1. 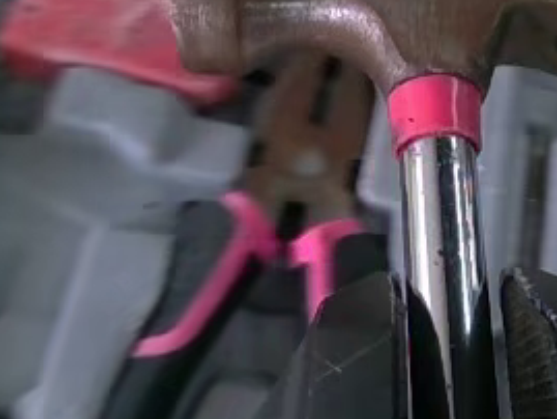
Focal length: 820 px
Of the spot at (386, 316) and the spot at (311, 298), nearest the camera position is the spot at (386, 316).
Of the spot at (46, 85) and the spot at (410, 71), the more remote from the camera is the spot at (46, 85).
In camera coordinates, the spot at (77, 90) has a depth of twenty-one centimetres.
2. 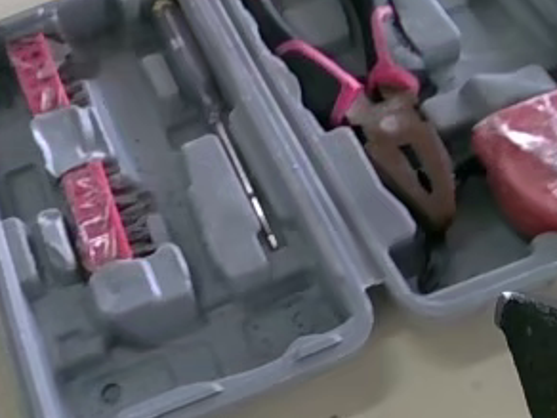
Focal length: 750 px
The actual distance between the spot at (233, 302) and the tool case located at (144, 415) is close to six centimetres.
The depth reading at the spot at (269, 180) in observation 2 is twenty-eight centimetres.
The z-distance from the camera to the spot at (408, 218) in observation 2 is twenty-seven centimetres.
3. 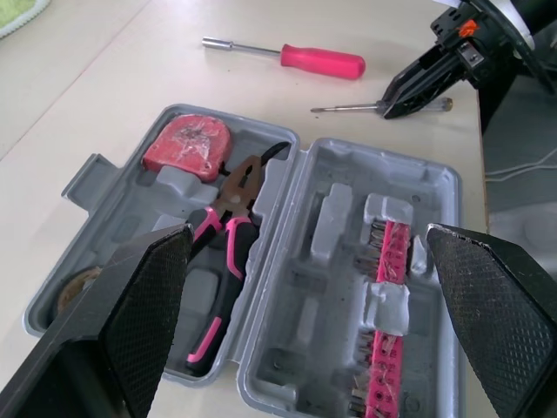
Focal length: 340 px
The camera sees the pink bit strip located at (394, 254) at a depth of twenty-three centimetres.
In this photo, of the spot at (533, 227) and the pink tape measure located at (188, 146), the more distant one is the spot at (533, 227).
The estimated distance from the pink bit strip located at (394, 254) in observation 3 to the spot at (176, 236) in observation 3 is eighteen centimetres.
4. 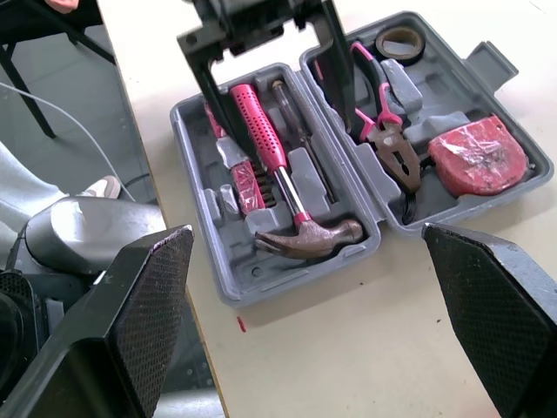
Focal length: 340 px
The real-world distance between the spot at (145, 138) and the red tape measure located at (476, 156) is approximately twenty-nine centimetres.
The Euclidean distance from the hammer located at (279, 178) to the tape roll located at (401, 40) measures eighteen centimetres.
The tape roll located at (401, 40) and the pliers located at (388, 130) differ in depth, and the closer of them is the pliers.
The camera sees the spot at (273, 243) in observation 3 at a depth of twenty-three centimetres.
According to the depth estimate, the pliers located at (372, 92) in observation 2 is thirty-one centimetres from the camera.
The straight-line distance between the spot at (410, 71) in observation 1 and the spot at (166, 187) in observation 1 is eleven centimetres.
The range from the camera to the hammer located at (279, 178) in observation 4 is twenty-seven centimetres.
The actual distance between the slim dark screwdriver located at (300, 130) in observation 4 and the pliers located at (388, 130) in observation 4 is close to seven centimetres.
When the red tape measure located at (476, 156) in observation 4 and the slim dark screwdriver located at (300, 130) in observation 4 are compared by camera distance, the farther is the slim dark screwdriver.
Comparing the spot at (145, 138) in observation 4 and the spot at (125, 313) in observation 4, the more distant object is the spot at (145, 138) in observation 4.
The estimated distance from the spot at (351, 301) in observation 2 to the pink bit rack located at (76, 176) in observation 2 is twelve centimetres.
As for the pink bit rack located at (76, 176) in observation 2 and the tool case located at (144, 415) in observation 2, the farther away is the pink bit rack.
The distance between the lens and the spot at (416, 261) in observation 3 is twenty-three centimetres.
